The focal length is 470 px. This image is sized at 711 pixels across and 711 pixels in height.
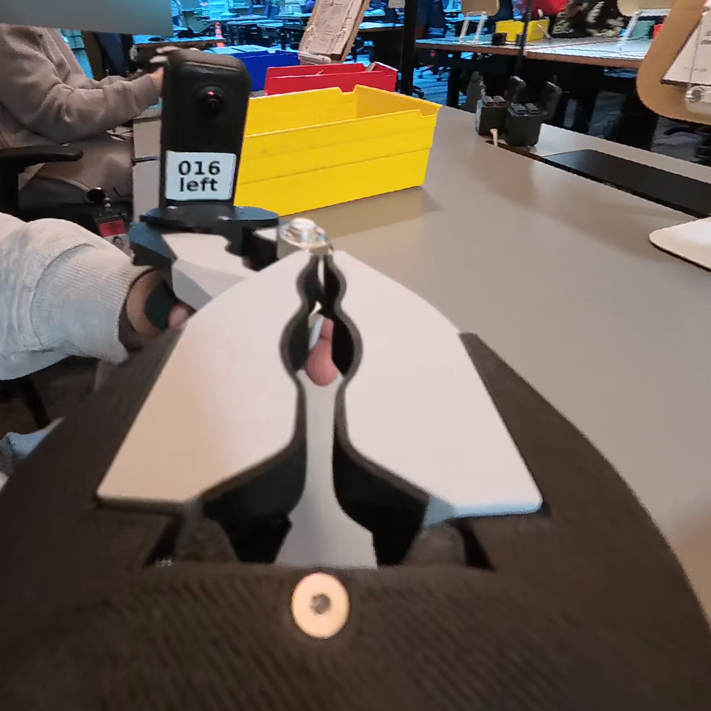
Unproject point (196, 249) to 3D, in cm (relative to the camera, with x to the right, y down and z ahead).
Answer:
(-6.9, -4.8, 19.1)

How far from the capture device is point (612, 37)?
7.651 feet

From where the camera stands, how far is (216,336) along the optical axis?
0.094 meters

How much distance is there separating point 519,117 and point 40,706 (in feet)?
2.780

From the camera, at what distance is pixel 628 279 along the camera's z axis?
41.8cm

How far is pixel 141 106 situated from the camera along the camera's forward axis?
3.189 ft

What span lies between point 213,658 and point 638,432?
29.3cm

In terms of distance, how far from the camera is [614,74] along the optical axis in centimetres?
185.0

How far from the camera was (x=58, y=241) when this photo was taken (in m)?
0.293

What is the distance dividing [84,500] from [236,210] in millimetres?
224

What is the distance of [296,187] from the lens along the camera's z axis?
51.2 cm

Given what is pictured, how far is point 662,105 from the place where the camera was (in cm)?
40.9

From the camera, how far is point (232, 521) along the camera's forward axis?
0.072 m

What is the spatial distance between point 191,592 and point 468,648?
30mm

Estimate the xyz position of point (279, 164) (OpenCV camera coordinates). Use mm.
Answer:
(-85, -214, 480)

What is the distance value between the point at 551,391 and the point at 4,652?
1.003ft

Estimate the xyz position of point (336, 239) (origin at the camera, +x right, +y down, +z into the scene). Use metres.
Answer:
(-0.022, -0.130, 0.484)

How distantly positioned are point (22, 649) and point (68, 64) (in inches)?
53.38
